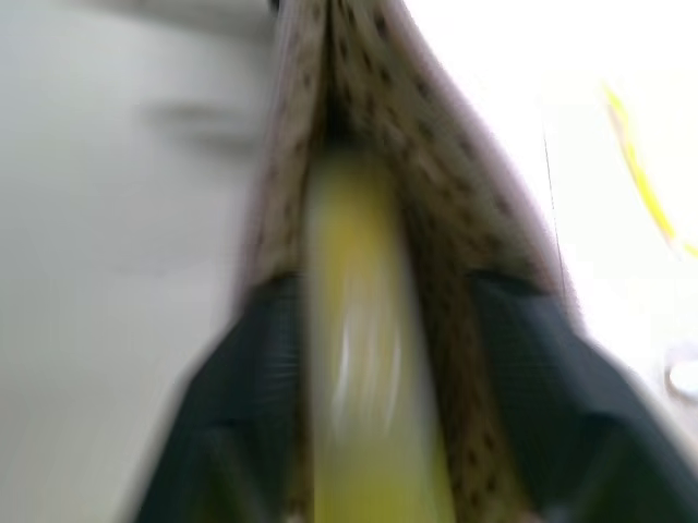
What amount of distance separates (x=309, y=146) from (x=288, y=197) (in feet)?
0.052

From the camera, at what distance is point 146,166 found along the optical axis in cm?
15.8

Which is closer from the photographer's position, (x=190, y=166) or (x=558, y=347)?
(x=558, y=347)

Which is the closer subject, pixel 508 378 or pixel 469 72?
pixel 508 378

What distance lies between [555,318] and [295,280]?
4.9 centimetres

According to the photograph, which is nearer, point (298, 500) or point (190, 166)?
point (298, 500)

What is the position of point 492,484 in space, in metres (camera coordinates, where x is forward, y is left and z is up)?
(0.075, -0.026, -0.039)

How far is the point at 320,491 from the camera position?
7.6 cm

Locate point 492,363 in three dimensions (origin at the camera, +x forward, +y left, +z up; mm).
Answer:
(75, -26, -18)

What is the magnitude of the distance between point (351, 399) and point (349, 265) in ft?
0.094

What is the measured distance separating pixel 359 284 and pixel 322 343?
0.016 m

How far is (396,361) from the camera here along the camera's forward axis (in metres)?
0.088

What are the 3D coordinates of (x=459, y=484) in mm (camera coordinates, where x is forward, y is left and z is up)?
(83, -22, -43)

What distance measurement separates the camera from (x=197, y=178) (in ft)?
0.546

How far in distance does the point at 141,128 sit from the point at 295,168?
3.53 inches

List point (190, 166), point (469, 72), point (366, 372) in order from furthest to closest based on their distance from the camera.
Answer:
1. point (469, 72)
2. point (190, 166)
3. point (366, 372)

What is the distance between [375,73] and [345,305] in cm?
5.3

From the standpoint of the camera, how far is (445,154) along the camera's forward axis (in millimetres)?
93

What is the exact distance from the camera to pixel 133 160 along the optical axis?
0.510ft

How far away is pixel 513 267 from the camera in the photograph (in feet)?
0.261

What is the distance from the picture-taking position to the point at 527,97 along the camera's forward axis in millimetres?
342

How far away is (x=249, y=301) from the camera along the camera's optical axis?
0.271 feet

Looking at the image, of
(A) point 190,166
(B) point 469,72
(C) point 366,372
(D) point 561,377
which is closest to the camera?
(D) point 561,377
